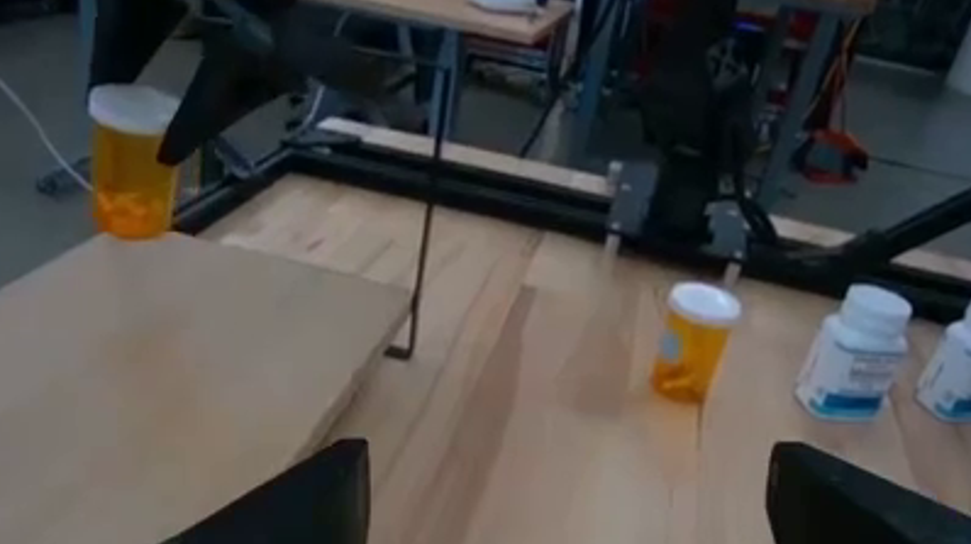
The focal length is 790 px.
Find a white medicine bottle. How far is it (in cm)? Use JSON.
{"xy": [862, 347], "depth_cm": 49.5}
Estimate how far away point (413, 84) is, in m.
3.325
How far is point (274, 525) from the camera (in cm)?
7.7
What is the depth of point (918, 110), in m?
4.623
